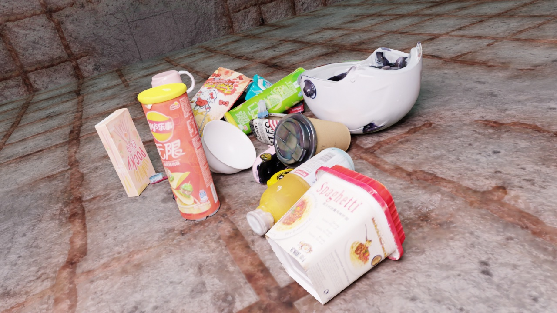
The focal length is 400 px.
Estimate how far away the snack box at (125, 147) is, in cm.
78.3
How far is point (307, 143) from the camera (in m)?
0.650
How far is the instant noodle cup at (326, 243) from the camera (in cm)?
46.2
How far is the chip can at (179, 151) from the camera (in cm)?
63.1
